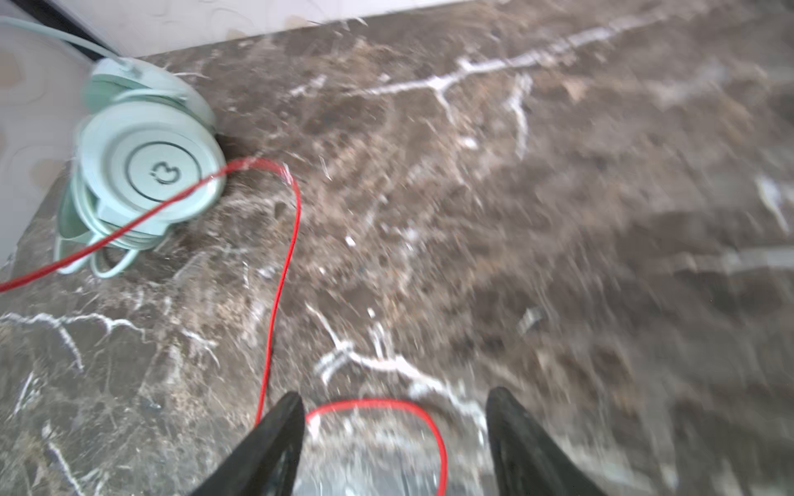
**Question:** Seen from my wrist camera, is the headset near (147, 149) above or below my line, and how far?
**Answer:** Up: 2 inches

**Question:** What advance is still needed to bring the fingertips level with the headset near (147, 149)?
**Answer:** 7 inches

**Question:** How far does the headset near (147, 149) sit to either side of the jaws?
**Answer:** Left: 8 inches

